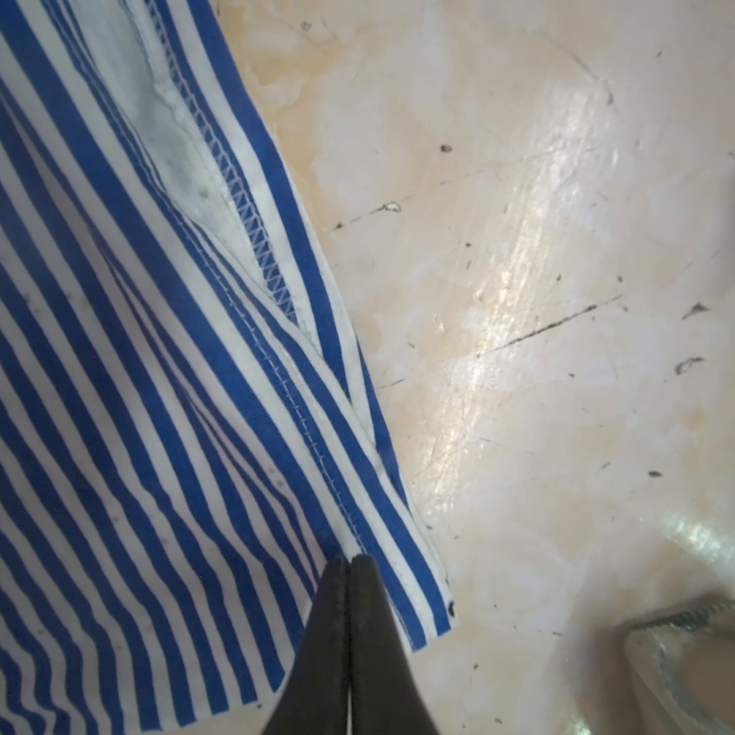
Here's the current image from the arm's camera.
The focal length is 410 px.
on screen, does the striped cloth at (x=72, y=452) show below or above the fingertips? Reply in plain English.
In the picture, the striped cloth at (x=72, y=452) is above the fingertips.
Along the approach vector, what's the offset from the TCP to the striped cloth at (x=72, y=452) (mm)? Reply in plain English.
25 millimeters forward.
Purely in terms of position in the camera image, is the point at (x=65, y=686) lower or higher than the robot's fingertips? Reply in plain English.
The point at (x=65, y=686) is lower in the camera image.
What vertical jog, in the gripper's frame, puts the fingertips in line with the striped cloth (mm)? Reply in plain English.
Go 16 millimeters up.
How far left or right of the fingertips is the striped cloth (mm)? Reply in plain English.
73 millimeters left, roughly.
